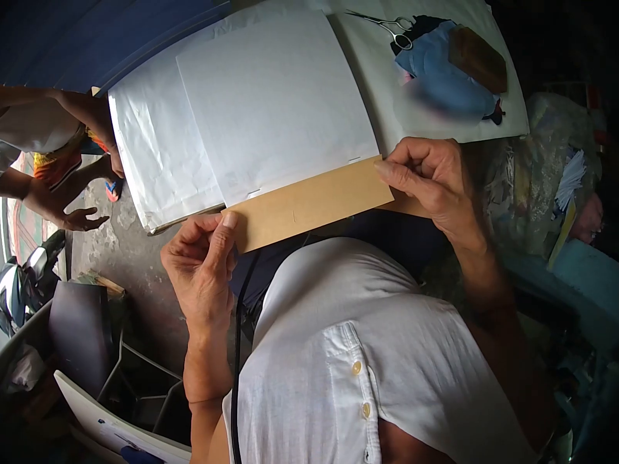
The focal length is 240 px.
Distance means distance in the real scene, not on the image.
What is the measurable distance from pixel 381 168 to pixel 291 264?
0.26 m

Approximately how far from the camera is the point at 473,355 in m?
0.16

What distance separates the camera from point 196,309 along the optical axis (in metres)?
0.19

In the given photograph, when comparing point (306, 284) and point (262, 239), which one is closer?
point (262, 239)

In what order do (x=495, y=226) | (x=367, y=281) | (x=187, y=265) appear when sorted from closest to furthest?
(x=187, y=265) < (x=367, y=281) < (x=495, y=226)

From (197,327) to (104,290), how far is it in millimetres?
1181

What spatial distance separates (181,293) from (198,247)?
0.166ft

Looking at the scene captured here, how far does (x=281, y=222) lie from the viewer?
0.729 feet

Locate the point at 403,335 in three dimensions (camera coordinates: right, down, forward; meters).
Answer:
(0.088, 0.095, 0.191)

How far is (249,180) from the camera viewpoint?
0.21m

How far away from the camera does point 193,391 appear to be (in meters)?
0.27

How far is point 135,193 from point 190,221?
9.0cm

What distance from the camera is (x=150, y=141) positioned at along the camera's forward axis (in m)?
0.20

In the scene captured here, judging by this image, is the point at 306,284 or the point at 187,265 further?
the point at 306,284

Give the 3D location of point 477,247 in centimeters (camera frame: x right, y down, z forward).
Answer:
(17.4, 1.6, 19.9)

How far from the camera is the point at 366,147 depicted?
214 mm

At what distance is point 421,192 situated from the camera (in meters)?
0.18

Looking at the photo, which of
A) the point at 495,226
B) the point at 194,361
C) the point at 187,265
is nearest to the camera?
the point at 187,265

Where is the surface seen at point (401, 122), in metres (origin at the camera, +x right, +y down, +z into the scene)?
(0.100, -0.118, 0.222)

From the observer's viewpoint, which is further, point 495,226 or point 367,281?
point 495,226

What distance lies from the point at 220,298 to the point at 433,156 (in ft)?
0.77

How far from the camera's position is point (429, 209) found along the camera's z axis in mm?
183

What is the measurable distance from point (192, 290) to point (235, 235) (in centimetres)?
6.5
